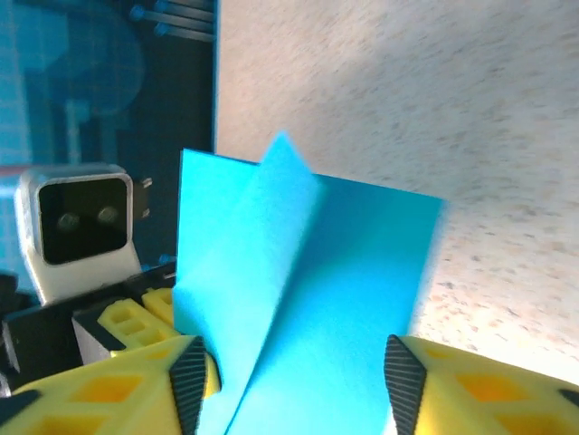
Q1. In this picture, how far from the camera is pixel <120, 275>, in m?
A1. Around 0.191 m.

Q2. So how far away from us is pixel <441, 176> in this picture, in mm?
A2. It's 227 mm away.

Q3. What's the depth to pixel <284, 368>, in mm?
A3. 121 mm from the camera.

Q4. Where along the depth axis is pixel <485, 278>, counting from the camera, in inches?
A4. The camera is 8.0 in from pixel <485, 278>.

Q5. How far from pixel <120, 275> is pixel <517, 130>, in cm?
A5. They're about 22.5 cm apart.

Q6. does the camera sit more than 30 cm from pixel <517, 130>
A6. Nope

